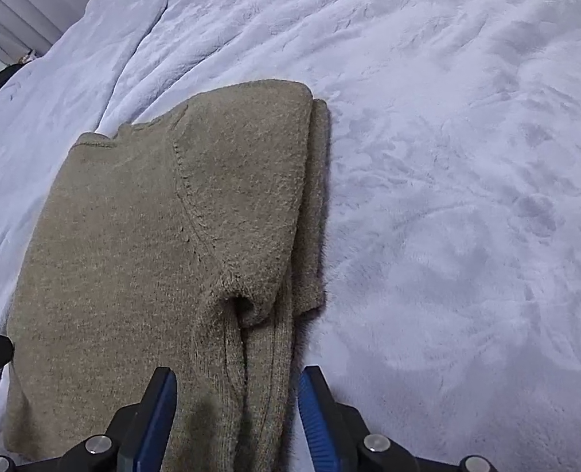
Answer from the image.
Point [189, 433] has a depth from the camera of 4.5 in.
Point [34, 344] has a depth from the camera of 6.2 in.
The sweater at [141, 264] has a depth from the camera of 6.9 in.
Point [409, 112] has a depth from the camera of 8.1 in.
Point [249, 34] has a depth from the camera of 13.5 in.
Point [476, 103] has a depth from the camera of 7.6 in.
